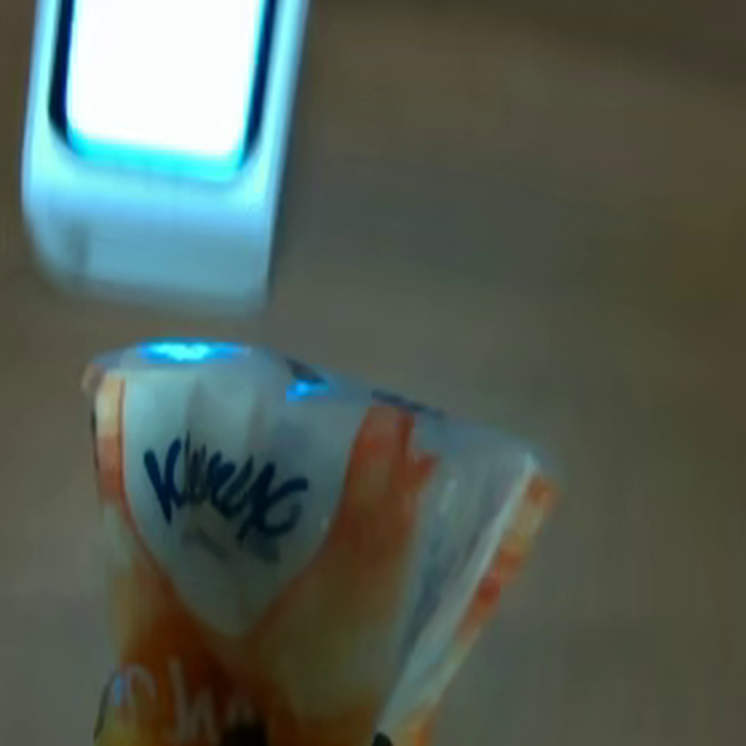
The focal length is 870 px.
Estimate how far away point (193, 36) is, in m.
0.29
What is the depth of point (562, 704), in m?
0.34
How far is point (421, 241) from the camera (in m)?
0.36
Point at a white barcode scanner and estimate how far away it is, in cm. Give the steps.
Position in the image: (164, 54)
Opposite edges: (26, 122), (284, 147)
Span in pixels = √((284 − 26)² + (147 − 122)²) = 259 px
True span ≈ 8.9 cm
Depth = focal length × true span ÷ span in pixels = 870 × 8.9 ÷ 259 = 29.9 cm
